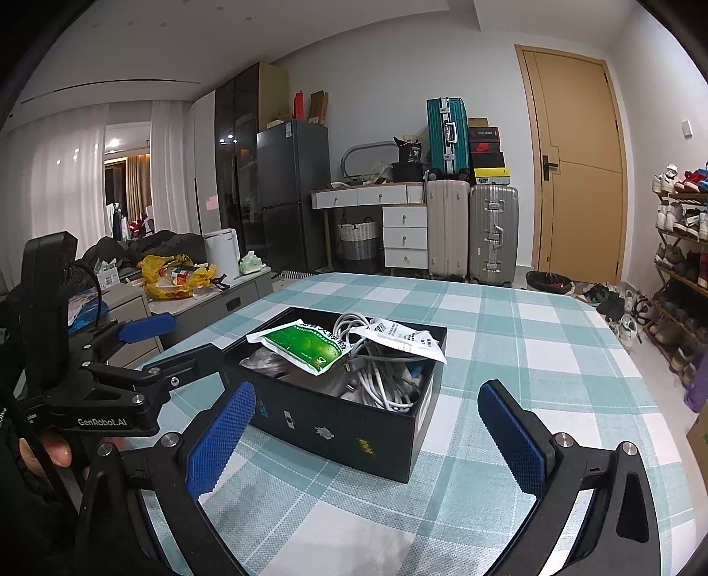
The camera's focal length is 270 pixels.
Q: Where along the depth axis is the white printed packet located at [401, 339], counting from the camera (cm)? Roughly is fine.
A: 19 centimeters
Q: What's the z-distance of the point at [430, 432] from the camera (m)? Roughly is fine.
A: 0.21 meters
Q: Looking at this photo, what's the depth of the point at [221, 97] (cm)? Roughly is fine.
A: 210 centimeters
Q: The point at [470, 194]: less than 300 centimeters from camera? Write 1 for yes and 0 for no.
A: 1
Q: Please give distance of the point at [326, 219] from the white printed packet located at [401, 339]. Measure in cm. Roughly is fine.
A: 228 centimeters
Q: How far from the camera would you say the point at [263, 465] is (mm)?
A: 183 millimeters
